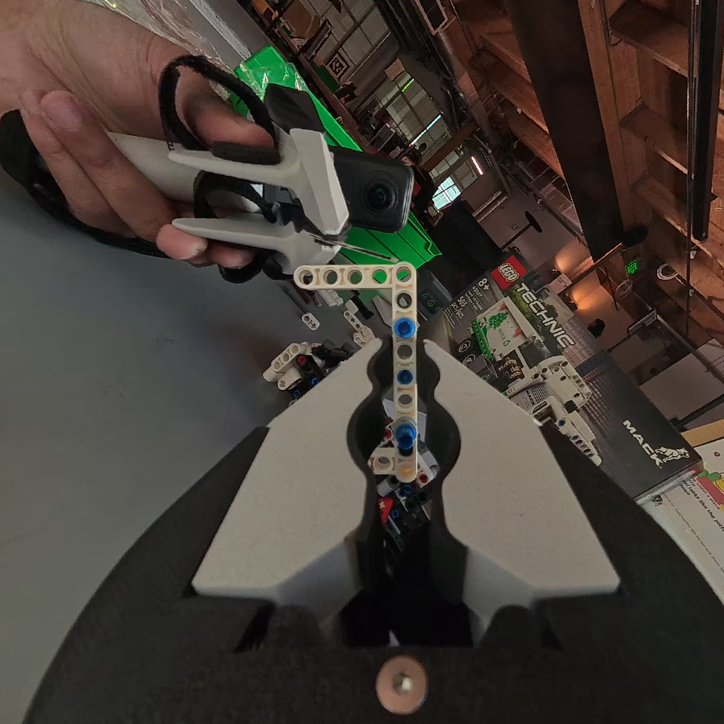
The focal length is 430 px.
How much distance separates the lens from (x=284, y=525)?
2.90 inches

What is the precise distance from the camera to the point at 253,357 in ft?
0.91

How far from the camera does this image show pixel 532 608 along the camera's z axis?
57mm

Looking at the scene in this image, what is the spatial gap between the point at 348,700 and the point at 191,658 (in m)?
0.02

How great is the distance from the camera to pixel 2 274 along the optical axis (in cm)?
18.5

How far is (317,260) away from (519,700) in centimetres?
15.9

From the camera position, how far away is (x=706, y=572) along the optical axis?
1.258 feet

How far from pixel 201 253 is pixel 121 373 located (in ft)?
0.20

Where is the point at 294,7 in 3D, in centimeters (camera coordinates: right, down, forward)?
(-59.9, -338.5, 447.9)

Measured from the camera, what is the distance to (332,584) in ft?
0.22

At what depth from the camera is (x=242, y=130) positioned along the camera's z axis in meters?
0.19

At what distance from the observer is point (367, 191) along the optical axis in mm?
286

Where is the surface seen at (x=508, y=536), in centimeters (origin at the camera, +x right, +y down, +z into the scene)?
(2.5, 2.9, 6.7)

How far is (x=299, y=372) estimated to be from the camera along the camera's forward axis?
0.27m

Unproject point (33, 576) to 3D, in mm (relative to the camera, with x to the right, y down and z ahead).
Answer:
(-87, 59, 123)

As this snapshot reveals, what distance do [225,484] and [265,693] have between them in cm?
4.1
